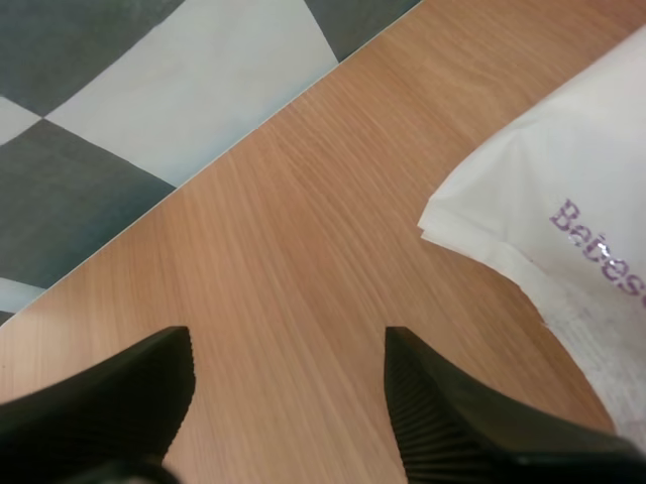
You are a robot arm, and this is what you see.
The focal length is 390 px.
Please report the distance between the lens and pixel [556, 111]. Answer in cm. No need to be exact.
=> 12 cm, roughly.
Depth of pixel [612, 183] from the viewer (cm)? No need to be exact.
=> Its depth is about 10 cm.
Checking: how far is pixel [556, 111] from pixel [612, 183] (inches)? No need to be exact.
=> Looks like 1 in.
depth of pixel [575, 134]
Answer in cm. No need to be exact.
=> It's about 11 cm away.
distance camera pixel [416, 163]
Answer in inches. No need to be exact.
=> 8 in or so.
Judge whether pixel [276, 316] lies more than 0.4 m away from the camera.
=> No
